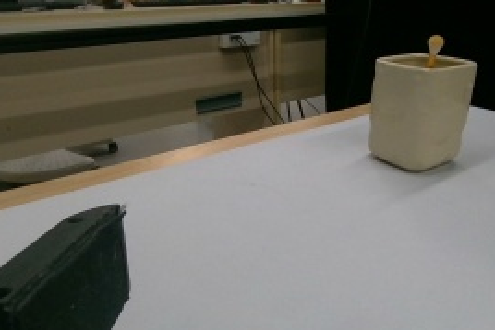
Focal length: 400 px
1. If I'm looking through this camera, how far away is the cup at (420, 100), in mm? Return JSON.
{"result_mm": 384}
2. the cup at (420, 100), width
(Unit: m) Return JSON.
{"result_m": 0.096}
